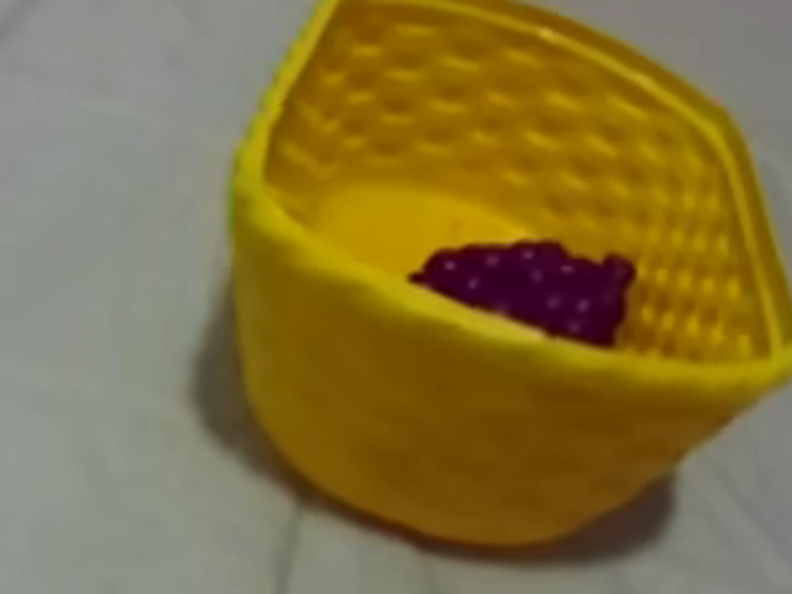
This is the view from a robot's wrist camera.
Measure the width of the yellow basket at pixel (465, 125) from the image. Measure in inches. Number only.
6.3
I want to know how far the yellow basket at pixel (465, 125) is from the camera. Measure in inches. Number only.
17.1
